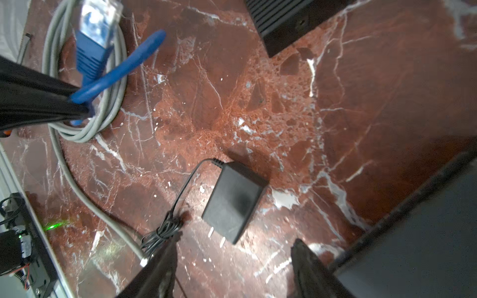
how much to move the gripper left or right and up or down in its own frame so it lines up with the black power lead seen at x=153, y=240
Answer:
8.1 cm left / 7.0 cm down
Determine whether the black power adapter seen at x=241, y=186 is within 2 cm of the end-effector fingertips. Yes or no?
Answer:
No
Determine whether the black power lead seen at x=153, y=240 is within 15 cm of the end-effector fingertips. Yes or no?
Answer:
Yes
